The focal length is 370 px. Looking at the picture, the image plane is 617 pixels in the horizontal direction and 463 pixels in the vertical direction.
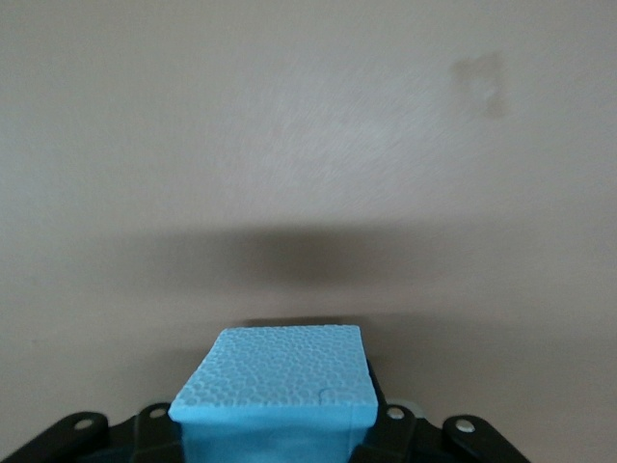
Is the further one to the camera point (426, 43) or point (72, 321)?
point (72, 321)

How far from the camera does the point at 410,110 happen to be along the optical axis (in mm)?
166

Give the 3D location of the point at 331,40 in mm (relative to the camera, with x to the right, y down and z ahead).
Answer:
(9, -85, 163)

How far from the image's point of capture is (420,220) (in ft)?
0.56

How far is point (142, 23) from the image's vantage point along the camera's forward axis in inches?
6.49

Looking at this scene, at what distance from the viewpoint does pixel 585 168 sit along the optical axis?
16.5cm

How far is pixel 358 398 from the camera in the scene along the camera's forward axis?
0.11m

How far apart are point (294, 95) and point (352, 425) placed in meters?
0.13

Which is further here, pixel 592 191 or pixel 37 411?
pixel 37 411

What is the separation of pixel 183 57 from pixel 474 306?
175 mm

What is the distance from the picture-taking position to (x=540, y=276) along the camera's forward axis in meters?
0.17

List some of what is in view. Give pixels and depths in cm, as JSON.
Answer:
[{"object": "blue block", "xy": [278, 381], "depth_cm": 12.2}]

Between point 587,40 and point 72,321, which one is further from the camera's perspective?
point 72,321

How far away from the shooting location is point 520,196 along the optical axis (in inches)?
6.64

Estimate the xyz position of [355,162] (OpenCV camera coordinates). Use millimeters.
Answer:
(20, -33, 169)

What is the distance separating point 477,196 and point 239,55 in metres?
0.12

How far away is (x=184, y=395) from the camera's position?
11.1 cm

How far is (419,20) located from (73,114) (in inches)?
6.37
